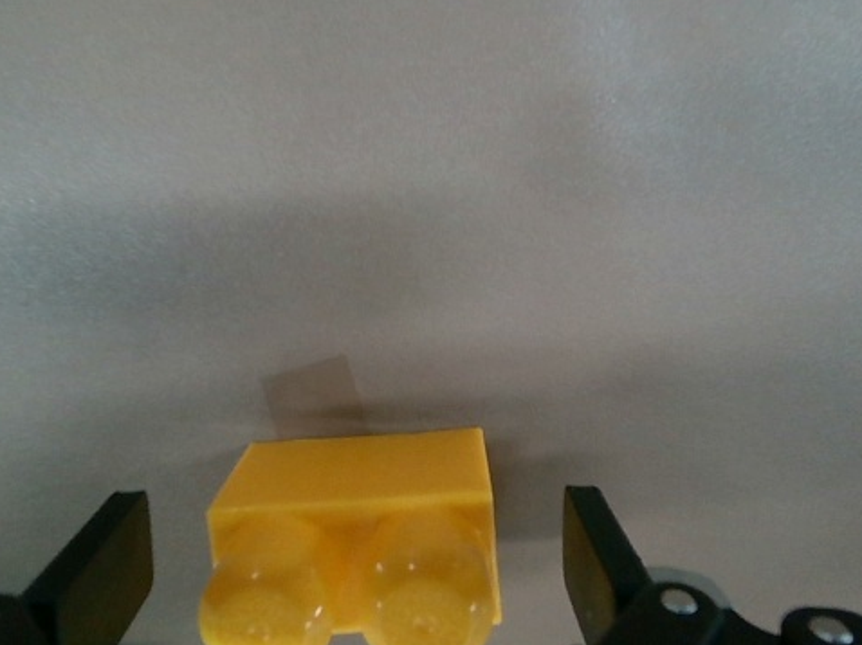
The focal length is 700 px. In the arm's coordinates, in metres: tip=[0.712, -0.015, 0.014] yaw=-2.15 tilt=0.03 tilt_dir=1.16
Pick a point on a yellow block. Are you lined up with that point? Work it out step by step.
Yellow block: pixel (339, 535)
Spot straight below the gripper: (360, 502)
Error right in the picture ≈ -0.004 m
Error up in the picture ≈ -0.004 m
Picture right, in the arm's axes = (cos(yaw), sin(yaw)) = (cos(-2.15), sin(-2.15)) = (-0.547, -0.837)
Picture up, in the arm's axes = (-sin(yaw), cos(yaw)) = (0.837, -0.547)
Move = error right × picture right + error up × picture up = -0.004 × (-0.547, -0.837) + (-0.004) × (0.837, -0.547) = (-0.001, 0.006) m
New position = tip + move = (0.712, -0.015) + (-0.001, 0.006) = (0.711, -0.009) m
Distance to move = √((-0.001)² + 0.006²) = 0.006 m
Lined up (within 0.02 m)? 0.006 < 0.02, so yes
